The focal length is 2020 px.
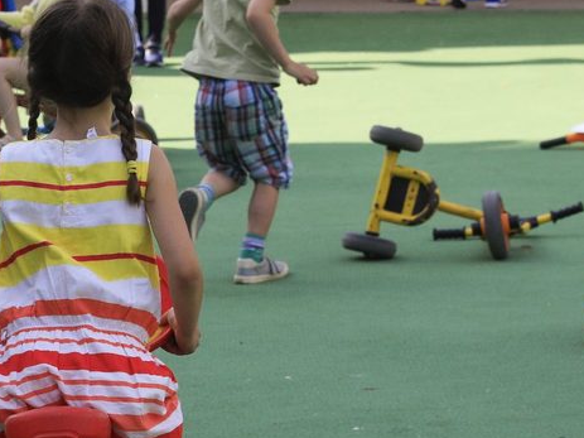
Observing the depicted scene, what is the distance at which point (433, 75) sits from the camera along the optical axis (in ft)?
43.7

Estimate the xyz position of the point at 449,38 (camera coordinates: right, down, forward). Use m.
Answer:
(1.21, -1.39, 15.58)

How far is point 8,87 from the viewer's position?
8977mm

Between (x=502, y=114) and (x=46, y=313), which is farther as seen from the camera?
(x=502, y=114)

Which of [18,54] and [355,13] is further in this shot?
[355,13]

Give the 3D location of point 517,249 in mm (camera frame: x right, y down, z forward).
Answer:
(877, 118, 7886)

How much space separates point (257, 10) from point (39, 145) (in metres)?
3.32

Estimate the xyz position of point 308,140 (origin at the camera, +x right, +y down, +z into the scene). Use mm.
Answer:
(86, -413, 10685)

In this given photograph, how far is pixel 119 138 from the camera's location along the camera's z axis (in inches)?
154

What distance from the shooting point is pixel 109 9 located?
390 centimetres

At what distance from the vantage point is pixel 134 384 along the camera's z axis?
3.78 metres

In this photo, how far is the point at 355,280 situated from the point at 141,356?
358 centimetres

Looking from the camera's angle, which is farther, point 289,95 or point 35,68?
point 289,95

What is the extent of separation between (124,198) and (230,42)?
349 cm

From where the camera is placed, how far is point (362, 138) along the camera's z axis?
35.2 ft

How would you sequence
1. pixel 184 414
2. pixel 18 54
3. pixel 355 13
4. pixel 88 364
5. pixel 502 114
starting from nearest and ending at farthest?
1. pixel 88 364
2. pixel 184 414
3. pixel 18 54
4. pixel 502 114
5. pixel 355 13

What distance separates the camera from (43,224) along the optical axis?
12.7 feet

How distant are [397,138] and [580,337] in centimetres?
136

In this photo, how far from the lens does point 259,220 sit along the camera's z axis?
7296 mm

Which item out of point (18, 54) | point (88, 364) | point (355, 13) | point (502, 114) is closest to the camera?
point (88, 364)

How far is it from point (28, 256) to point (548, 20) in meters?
13.4

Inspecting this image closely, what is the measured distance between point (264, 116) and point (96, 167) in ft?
11.4

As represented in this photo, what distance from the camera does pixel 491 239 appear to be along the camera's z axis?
7.63 metres
